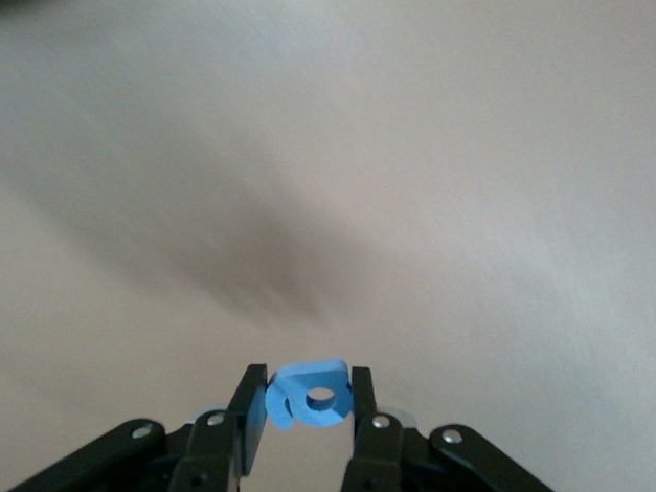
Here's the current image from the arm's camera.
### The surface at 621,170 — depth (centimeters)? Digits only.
18.9

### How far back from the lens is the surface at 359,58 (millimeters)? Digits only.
189

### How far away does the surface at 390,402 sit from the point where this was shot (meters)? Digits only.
0.226

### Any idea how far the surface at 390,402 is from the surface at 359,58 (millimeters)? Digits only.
181

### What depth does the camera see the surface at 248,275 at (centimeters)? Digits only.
21.8

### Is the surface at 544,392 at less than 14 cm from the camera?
No.

